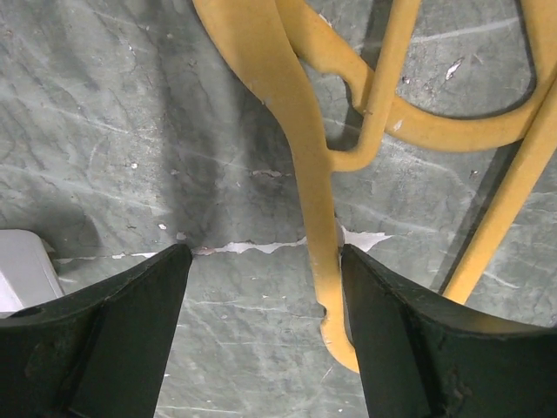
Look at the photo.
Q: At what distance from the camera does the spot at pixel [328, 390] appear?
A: 21.9 cm
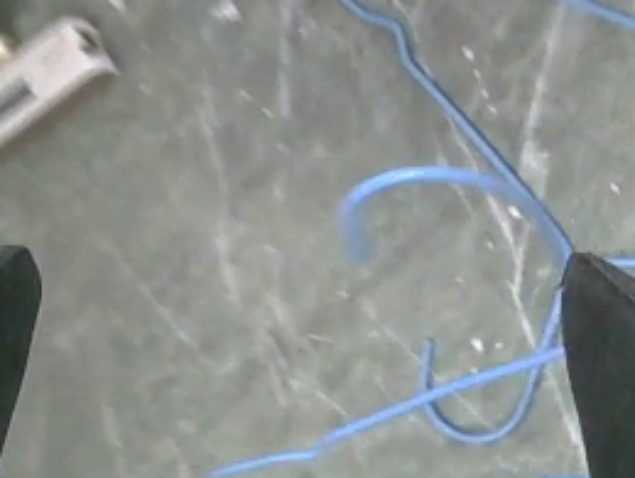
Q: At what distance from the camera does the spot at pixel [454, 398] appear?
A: 47.9 cm
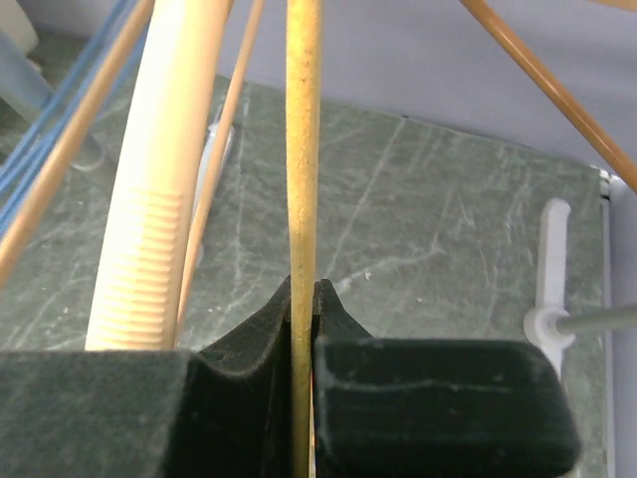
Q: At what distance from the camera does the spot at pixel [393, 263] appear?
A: 53.8 cm
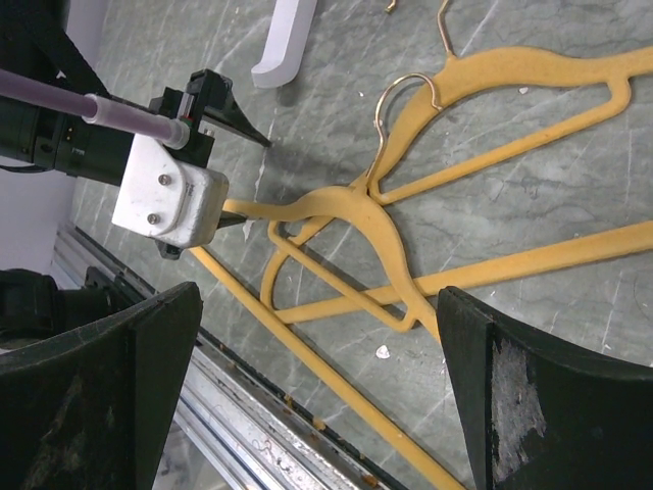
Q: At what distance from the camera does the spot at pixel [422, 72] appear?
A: 26.6 cm
